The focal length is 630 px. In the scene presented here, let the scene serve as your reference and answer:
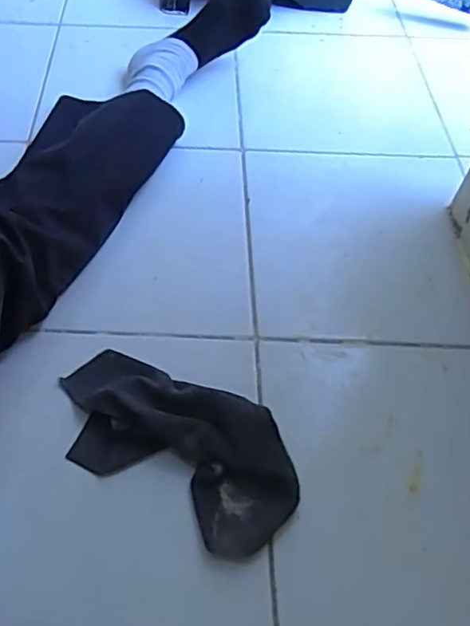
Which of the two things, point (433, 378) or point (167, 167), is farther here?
point (167, 167)

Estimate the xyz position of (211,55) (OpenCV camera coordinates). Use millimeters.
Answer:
(-35, -392, 898)

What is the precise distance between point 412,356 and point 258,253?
0.679 feet

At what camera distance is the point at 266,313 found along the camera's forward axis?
2.372 ft

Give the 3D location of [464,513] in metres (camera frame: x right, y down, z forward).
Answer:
(0.199, 0.169, 0.629)

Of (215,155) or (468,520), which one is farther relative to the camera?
(215,155)

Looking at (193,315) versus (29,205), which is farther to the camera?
(193,315)

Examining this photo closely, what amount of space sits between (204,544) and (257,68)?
69.8cm

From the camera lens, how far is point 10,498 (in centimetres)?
58.8

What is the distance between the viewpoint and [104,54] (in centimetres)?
96.1

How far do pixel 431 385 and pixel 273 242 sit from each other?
0.238 metres

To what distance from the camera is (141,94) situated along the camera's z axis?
0.810 meters

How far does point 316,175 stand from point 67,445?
0.475m

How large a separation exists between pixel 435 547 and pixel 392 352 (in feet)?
0.612

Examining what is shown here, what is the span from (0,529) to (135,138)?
0.475m

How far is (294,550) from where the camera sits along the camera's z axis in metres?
0.592

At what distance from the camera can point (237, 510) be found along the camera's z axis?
59.4cm

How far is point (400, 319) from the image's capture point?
28.75 inches

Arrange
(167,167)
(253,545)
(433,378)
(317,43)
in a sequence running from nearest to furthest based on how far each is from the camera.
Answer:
1. (253,545)
2. (433,378)
3. (167,167)
4. (317,43)

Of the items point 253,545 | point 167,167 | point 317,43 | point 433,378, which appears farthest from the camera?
point 317,43

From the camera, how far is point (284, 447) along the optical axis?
62.6cm

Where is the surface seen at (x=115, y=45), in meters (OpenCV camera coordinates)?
(-0.198, -0.446, 0.966)

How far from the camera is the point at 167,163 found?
836mm
